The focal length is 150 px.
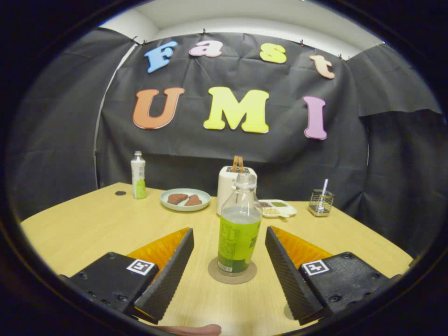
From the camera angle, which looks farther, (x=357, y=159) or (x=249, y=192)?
(x=357, y=159)

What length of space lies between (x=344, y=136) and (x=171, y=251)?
3.239 feet

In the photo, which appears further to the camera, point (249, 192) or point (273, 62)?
point (273, 62)

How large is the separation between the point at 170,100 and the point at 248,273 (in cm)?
90.2

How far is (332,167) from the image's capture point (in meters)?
0.699

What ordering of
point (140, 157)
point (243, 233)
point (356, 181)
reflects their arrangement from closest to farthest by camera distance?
point (243, 233) → point (140, 157) → point (356, 181)

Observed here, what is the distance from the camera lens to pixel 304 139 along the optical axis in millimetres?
692

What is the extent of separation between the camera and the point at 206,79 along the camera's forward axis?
72.2 centimetres

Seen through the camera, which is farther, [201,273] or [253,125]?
[253,125]

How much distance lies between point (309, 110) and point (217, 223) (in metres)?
0.787

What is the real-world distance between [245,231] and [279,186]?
598 millimetres

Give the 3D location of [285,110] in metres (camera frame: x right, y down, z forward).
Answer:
(0.323, -0.356, 0.707)

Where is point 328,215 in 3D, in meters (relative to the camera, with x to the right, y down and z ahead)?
(0.396, 0.205, 0.438)

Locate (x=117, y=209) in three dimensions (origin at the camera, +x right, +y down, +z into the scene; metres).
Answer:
(-0.378, 0.164, 0.406)

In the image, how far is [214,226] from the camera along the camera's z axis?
0.396 metres

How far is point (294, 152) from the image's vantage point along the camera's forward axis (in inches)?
27.62

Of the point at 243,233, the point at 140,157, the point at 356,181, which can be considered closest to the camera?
the point at 243,233

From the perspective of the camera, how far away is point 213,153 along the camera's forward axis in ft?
2.355

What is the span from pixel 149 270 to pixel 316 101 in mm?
979

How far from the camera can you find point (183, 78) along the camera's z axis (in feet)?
2.369

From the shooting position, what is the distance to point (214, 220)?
42.9cm

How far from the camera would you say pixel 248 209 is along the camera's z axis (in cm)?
19.0

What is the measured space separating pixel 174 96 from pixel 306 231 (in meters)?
0.928
